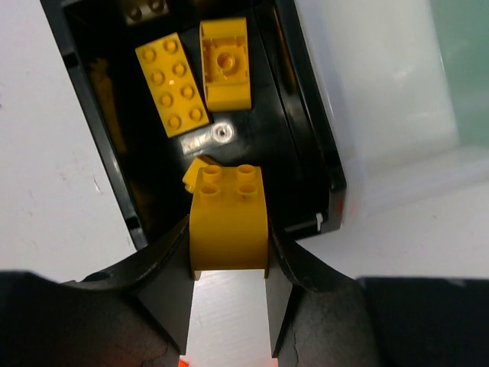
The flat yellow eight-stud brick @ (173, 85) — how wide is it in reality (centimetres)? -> 3.2 cm
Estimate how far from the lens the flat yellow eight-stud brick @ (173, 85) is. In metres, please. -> 0.205 m
